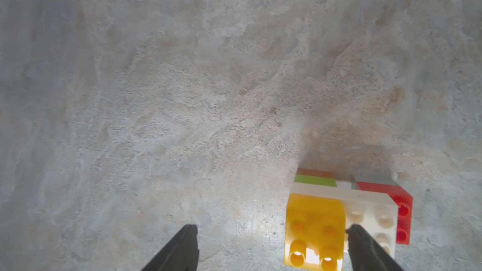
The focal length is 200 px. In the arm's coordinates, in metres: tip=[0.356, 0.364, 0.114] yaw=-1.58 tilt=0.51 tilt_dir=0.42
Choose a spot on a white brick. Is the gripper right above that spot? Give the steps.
White brick: at (374, 214)
Where the gripper would land: (283, 207)
Offset right in the image: about 0.054 m
Offset up in the image: about -0.004 m
Image right, in the arm's axes = (cos(yaw), sin(yaw)) = (cos(-1.58), sin(-1.58)) = (-0.009, -1.000)
Image up, in the arm's axes = (-sin(yaw), cos(yaw)) = (1.000, -0.009)
Move = offset right * image right + offset up * image up = 0.054 * (-0.009, -1.000) + (-0.004) * (1.000, -0.009) = (-0.004, -0.054) m
New position = tip + move = (0.356, 0.364) + (-0.004, -0.054) = (0.352, 0.310) m
Length of the move = sqrt((-0.004)^2 + (-0.054)^2) = 0.054 m
Lined up (within 0.02 m)? 0.054 >= 0.02, so no
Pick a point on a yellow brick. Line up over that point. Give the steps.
Yellow brick: at (313, 226)
Where the gripper would land: (283, 207)
Offset right in the image: about 0.018 m
Offset up in the image: about -0.008 m
Image right, in the arm's axes = (cos(yaw), sin(yaw)) = (cos(-1.58), sin(-1.58)) = (-0.009, -1.000)
Image up, in the arm's axes = (-sin(yaw), cos(yaw)) = (1.000, -0.009)
Move = offset right * image right + offset up * image up = 0.018 * (-0.009, -1.000) + (-0.008) * (1.000, -0.009) = (-0.008, -0.018) m
New position = tip + move = (0.356, 0.364) + (-0.008, -0.018) = (0.348, 0.346) m
Length of the move = sqrt((-0.008)^2 + (-0.018)^2) = 0.01970 m
Lined up already (within 0.02 m)? 0.01970 < 0.02, so yes
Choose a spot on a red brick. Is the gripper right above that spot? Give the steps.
Red brick: at (403, 208)
Where the gripper would land: (283, 207)
Offset right in the image: about 0.076 m
Offset up in the image: about -0.006 m
Image right, in the arm's axes = (cos(yaw), sin(yaw)) = (cos(-1.58), sin(-1.58)) = (-0.009, -1.000)
Image up, in the arm's axes = (-sin(yaw), cos(yaw)) = (1.000, -0.009)
Move = offset right * image right + offset up * image up = 0.076 * (-0.009, -1.000) + (-0.006) * (1.000, -0.009) = (-0.007, -0.076) m
New position = tip + move = (0.356, 0.364) + (-0.007, -0.076) = (0.349, 0.288) m
Length of the move = sqrt((-0.007)^2 + (-0.076)^2) = 0.076 m
Lined up (within 0.02 m)? 0.076 >= 0.02, so no
